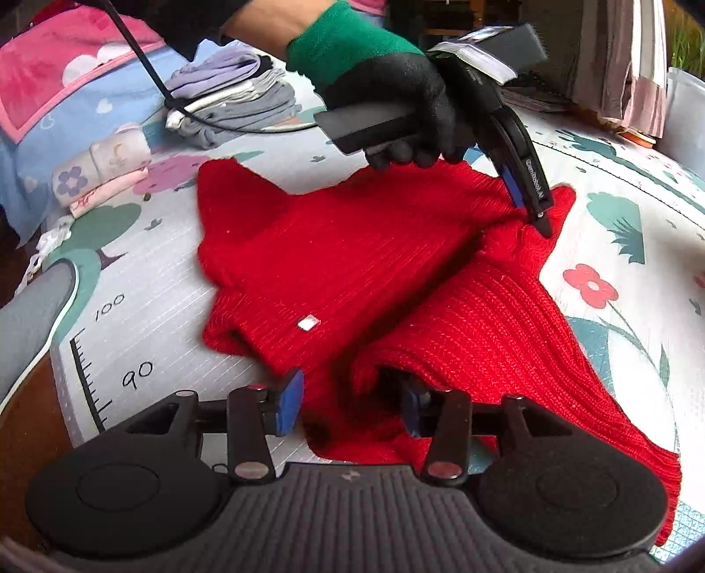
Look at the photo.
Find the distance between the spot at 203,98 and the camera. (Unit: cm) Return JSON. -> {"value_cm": 49.7}
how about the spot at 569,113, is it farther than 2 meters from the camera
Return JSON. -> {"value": false}
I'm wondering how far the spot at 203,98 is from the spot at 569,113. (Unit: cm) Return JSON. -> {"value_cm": 106.9}
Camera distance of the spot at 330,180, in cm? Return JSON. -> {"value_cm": 38.8}
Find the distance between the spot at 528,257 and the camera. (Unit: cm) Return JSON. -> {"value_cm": 22.8}
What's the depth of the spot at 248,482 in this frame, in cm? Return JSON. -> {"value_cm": 5.3}
